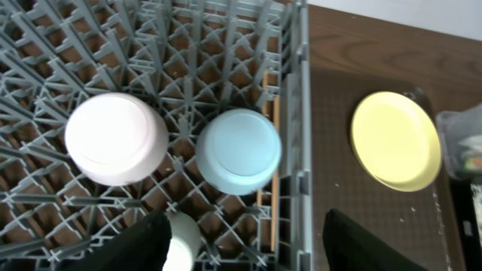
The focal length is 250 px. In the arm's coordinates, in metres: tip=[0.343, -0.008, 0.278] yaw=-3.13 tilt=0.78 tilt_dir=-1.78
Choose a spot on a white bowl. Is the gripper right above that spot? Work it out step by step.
White bowl: at (116, 130)
Spot straight below the gripper: (201, 214)
Offset right in the image ≈ -0.106 m
Offset up in the image ≈ 0.091 m
Image right, in the arm's axes = (cos(yaw), sin(yaw)) = (cos(-3.13), sin(-3.13)) = (-1.000, -0.012)
Image up, in the arm's axes = (-sin(yaw), cos(yaw)) = (0.012, -1.000)
Move = offset right · image right + offset up · image up = -0.106 · (-1.000, -0.012) + 0.091 · (0.012, -1.000) = (0.107, -0.090) m
New position = tip + move = (0.343, -0.008) + (0.107, -0.090) = (0.450, -0.098) m
Length of the move = √(0.107² + (-0.090)²) = 0.140 m
Lined up (within 0.02 m)? 0.140 ≥ 0.02, so no
